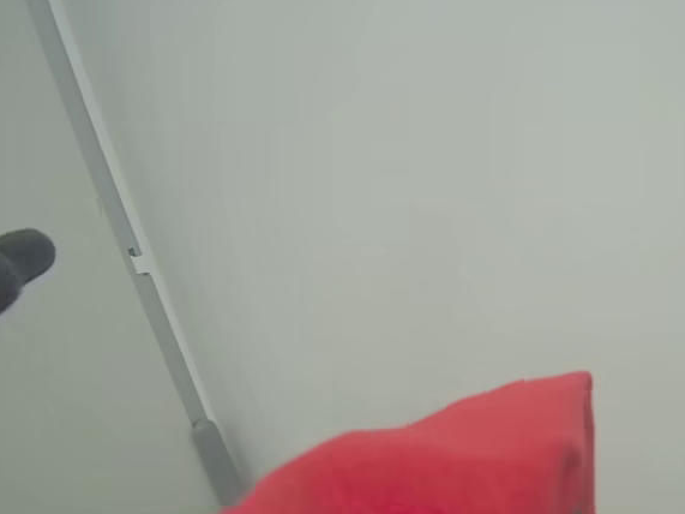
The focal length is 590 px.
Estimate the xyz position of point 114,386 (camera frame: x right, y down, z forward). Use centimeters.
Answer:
(-29.9, 17.6, 86.3)

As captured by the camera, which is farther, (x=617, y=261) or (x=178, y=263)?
(x=178, y=263)

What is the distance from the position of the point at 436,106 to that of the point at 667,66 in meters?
0.221

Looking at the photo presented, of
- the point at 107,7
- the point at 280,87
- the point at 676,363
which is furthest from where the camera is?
the point at 107,7

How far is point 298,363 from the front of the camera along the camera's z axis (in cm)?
84.6

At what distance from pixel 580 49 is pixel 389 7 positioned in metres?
0.193

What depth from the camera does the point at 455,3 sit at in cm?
57.6

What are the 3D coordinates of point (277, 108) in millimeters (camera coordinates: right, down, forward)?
(-66, -161, 737)

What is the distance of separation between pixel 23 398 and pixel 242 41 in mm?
482

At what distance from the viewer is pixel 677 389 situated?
1.742ft

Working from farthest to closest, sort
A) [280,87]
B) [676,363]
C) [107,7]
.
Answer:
[107,7], [280,87], [676,363]

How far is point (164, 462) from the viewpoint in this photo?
90.5 centimetres

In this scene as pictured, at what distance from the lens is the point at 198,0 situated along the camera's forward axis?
761mm

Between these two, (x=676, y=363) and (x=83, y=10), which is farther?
(x=83, y=10)

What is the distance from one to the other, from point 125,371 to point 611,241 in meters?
0.665

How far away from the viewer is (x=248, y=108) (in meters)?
0.763

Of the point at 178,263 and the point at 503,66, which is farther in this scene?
the point at 178,263

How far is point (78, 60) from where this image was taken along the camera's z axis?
2.908 ft

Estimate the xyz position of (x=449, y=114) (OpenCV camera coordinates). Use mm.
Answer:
(106, -139, 608)

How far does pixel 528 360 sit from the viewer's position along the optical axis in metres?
0.627

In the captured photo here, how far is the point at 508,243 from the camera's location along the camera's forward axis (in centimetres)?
60.5

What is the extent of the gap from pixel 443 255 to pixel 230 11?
1.137 ft

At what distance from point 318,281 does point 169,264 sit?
257mm
